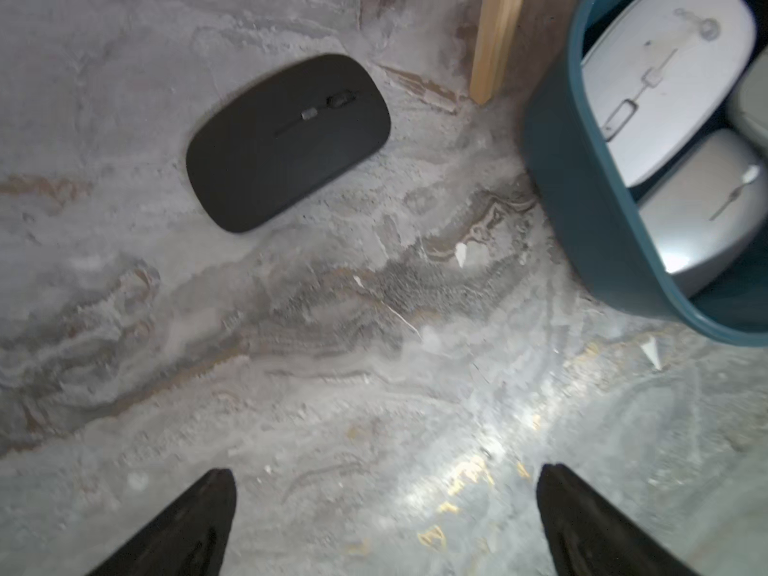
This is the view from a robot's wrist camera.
1. Estimate how far the black mouse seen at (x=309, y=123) sits to the left or right of the gripper tips. (in millimeters) Tell me briefly.
39 millimeters left.
2. Estimate how far the teal storage box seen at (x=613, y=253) sits to the left or right of the gripper tips. (in millimeters) Tell me briefly.
101 millimeters right.
3. If the hand keeps moving straight where it points, how far until the fingertips are level with the black mouse in millimeters? Tell me briefly.
Something like 121 millimeters.
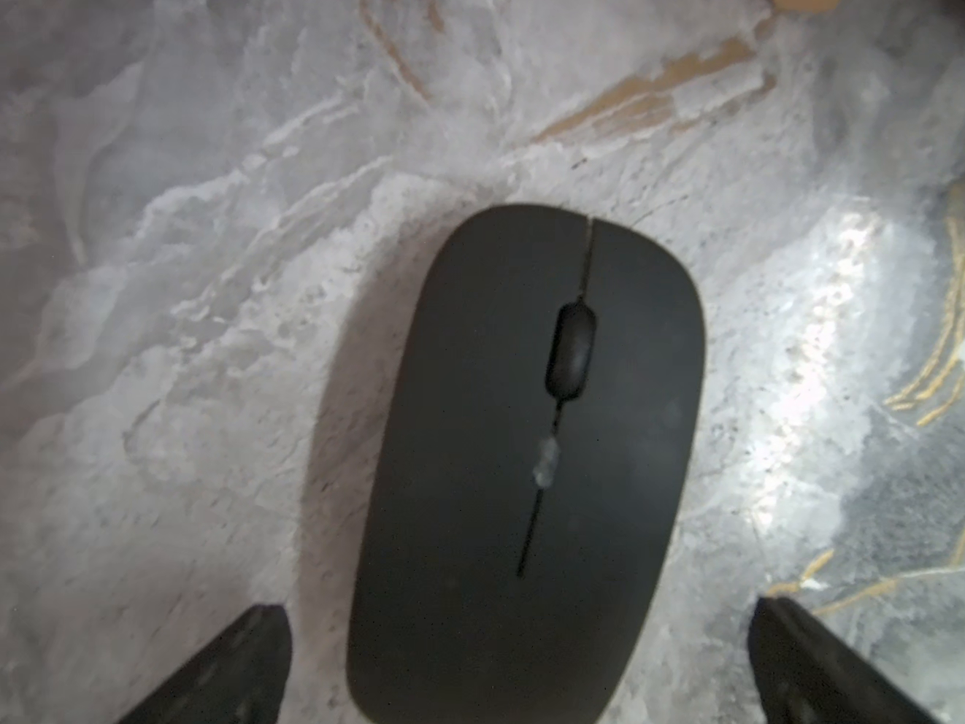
4. Estimate how far the black mouse sits to the left or right of the gripper tips. (in millimeters) Tell me briefly.
5 millimeters right.
5. If the hand keeps moving straight where it points, how far until the fingertips are level with the black mouse in millimeters? Tell me briefly.
Something like 14 millimeters.
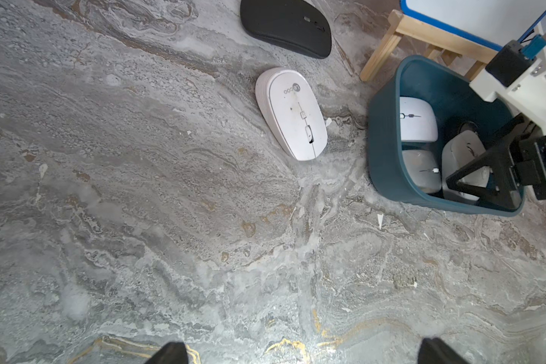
6. Estimate how far the teal storage box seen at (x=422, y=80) sits to the left or right of the gripper tips. (in millimeters) Tell me briefly.
155 millimeters right.
7. If the hand keeps moving straight where it points, how far until the fingertips are level with the teal storage box in millimeters? Tell me briefly.
Something like 300 millimeters.
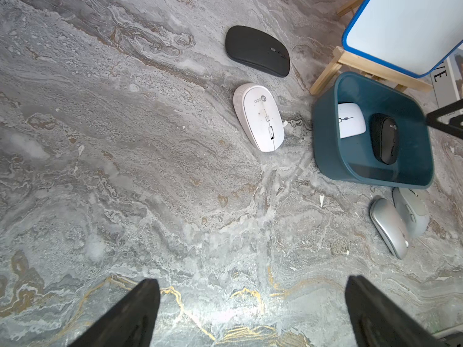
8. Estimate how far the dark mouse seen at (x=256, y=50) sits to the left or right of the gripper tips. (in millimeters) Tell me briefly.
6 millimeters right.
9. If the hand keeps moving straight where it points, how far until the fingertips are level with the dark mouse seen at (x=256, y=50) in millimeters? Tell me briefly.
Something like 289 millimeters.
